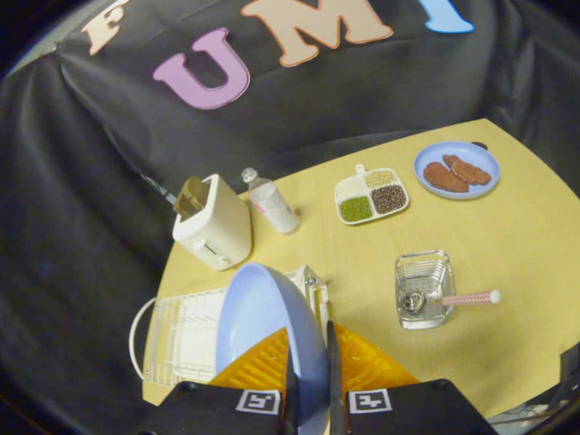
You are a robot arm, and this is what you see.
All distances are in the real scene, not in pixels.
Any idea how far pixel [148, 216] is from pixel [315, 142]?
27.1 inches
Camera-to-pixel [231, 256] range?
21.9 inches
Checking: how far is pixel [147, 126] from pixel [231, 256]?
23.9 inches
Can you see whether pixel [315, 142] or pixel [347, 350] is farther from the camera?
Pixel [315, 142]
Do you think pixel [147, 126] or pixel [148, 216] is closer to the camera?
Pixel [147, 126]
